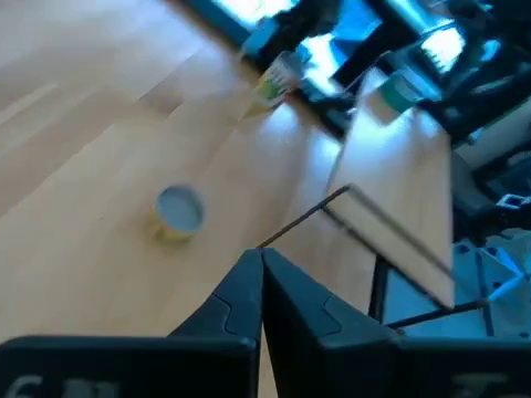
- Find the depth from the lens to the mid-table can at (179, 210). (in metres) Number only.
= 0.434
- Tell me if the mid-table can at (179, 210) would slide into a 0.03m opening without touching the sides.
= No.
